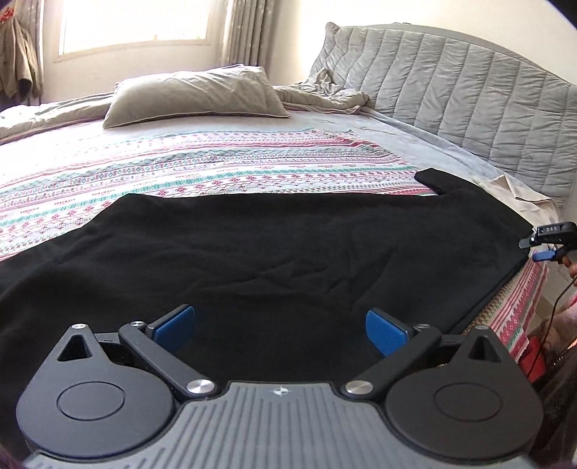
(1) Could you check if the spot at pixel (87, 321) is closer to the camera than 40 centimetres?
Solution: Yep
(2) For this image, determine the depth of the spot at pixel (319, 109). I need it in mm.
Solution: Approximately 1161 millimetres
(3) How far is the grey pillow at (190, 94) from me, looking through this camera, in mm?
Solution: Approximately 733 millimetres
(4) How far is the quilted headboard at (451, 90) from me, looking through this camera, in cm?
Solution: Approximately 89.0 centimetres
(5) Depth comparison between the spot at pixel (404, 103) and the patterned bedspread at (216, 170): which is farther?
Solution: The spot at pixel (404, 103)
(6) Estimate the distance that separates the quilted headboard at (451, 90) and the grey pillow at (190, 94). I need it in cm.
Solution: Approximately 110.1 centimetres
